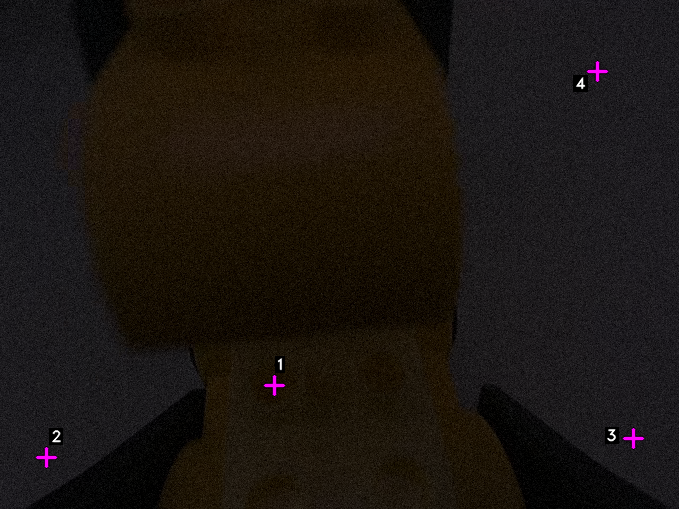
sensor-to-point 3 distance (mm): 98
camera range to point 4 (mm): 215
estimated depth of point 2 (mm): 98
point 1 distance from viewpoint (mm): 68
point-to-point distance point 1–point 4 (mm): 239
